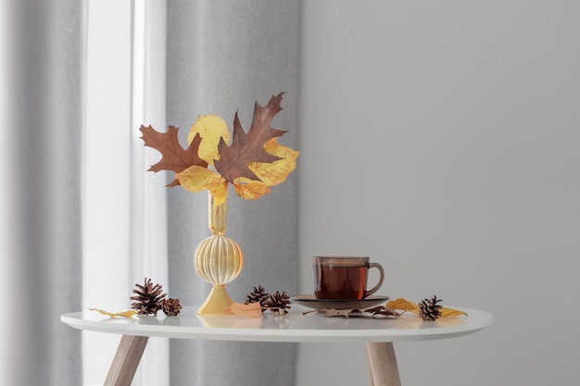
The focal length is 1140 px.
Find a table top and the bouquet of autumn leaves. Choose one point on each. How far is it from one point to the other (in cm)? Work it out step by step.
Table top: pixel (283, 327), depth ≈ 147.3 cm
Bouquet of autumn leaves: pixel (226, 157), depth ≈ 165.9 cm
Gap across the image ≈ 24.0 cm
Depth gap = 165.9 - 147.3 = 18.6 cm
Distance = √(gap across the image² + depth gap²) = √(24.0² + 18.6²) = 30.4 cm
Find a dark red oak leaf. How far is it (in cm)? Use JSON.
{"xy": [249, 143], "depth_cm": 166.6}
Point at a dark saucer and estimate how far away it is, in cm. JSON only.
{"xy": [338, 302], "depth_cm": 160.4}
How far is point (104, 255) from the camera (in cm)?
206.4
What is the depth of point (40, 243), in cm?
187.2
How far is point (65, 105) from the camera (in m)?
1.919
